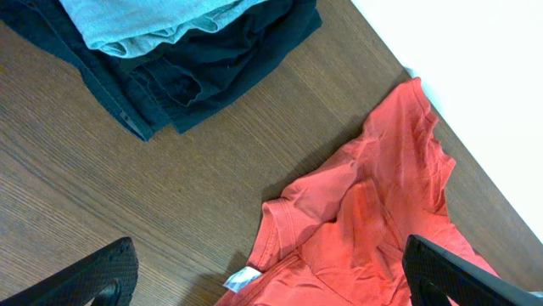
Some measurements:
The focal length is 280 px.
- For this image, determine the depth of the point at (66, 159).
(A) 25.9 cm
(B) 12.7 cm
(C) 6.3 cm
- (A) 25.9 cm
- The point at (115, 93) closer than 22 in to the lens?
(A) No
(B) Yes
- (B) Yes
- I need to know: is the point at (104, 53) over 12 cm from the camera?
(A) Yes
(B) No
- (A) Yes
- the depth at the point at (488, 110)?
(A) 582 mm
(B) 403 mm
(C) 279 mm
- (B) 403 mm
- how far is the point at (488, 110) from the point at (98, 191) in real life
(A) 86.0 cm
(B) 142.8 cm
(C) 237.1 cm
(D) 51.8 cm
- (D) 51.8 cm
